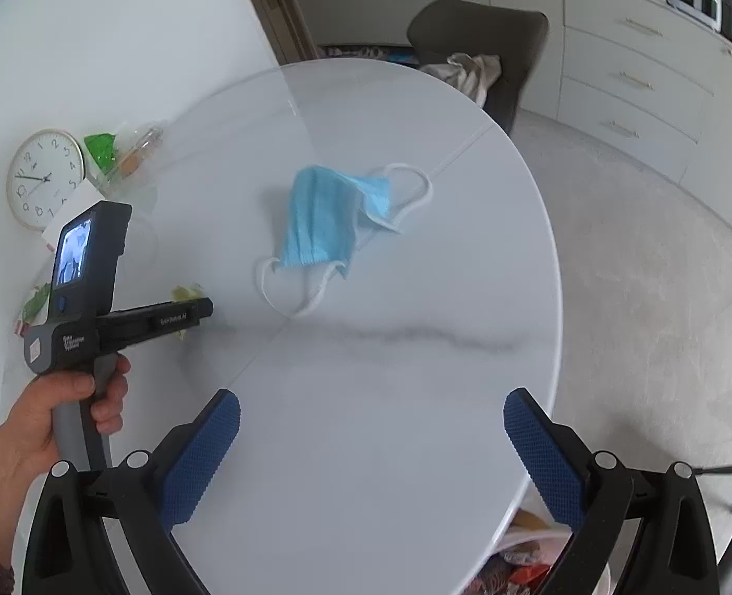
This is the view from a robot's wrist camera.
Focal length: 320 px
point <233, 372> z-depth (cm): 25.2
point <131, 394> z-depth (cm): 26.7
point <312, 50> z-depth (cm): 206.7
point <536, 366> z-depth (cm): 19.7
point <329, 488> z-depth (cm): 19.0
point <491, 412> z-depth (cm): 19.1
